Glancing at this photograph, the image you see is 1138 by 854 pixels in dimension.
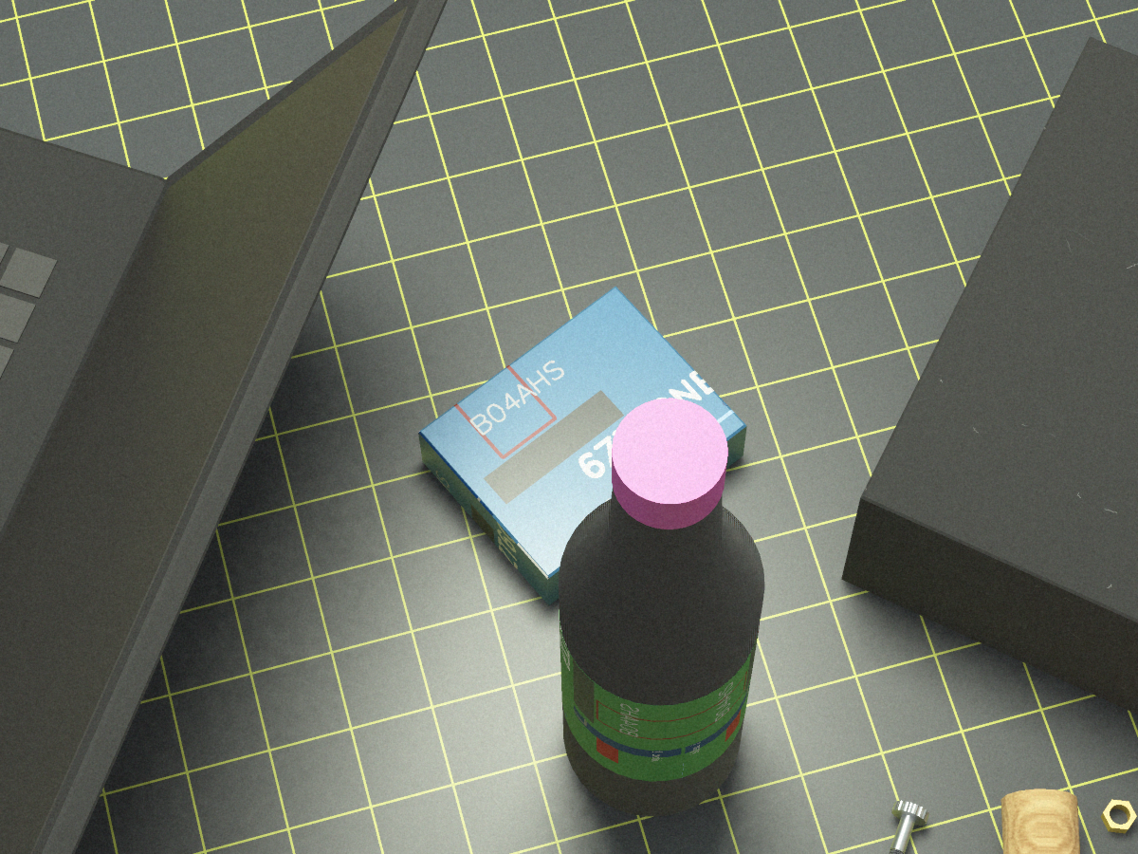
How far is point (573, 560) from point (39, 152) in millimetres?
325

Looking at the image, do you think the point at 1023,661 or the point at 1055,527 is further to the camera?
the point at 1023,661

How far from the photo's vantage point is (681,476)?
68.3 cm

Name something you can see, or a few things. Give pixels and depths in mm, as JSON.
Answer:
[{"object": "nut", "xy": [1126, 809], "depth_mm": 880}]

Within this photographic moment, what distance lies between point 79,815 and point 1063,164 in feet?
1.351

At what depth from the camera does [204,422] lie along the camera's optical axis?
0.752 metres

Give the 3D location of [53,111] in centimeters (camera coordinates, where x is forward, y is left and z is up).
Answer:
(99.9, 19.4, 11.9)

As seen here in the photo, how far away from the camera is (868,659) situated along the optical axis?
0.906m

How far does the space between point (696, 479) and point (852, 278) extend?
0.987 feet

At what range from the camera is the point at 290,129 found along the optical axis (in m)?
0.842

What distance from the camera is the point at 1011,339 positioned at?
0.875 metres

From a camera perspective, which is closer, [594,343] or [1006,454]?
[1006,454]

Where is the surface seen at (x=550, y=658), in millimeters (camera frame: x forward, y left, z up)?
(907, 6, -79)

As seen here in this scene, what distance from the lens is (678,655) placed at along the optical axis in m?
0.751

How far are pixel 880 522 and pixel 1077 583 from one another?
0.066 m

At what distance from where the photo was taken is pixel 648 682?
76.2 centimetres

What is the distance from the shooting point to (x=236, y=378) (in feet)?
2.449

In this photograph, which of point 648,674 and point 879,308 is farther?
point 879,308
